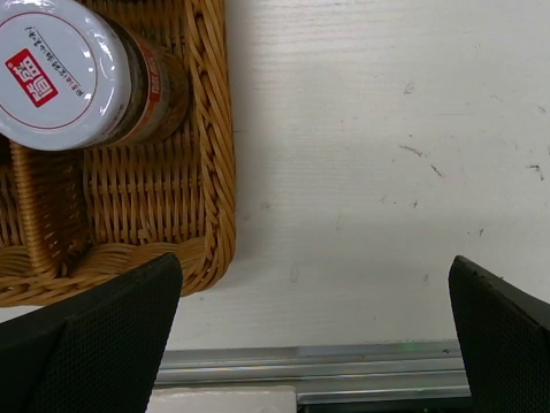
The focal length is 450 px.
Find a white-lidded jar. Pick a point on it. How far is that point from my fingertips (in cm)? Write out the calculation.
Where the fingertips would meet: at (313, 266), depth ≈ 14.9 cm
White-lidded jar: at (60, 77), depth ≈ 17.5 cm
Forward = object depth - fingertip depth = 17.5 - 14.9 = 2.6 cm
Right of the fingertips ≈ -10.0 cm
Down from the fingertips ≈ -7.1 cm
Total distance = sqrt(forward^2 + right^2 + down^2) = sqrt(2.6^2 + (-10.0)^2 + (-7.1)^2) = 12.5 cm
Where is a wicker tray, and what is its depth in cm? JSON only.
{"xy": [60, 221], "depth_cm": 25.8}
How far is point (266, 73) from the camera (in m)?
0.276
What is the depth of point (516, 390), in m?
0.095
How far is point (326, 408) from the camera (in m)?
0.341
